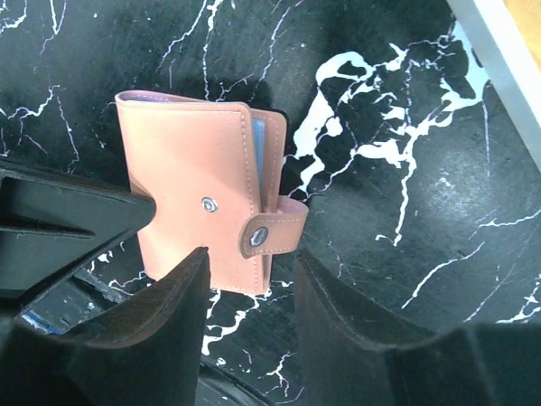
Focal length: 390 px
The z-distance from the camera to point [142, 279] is 10.0 inches.
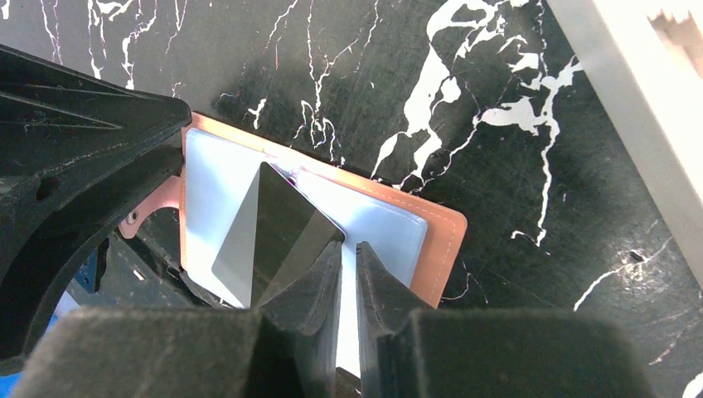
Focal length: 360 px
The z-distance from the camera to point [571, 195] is 4.7 inches.
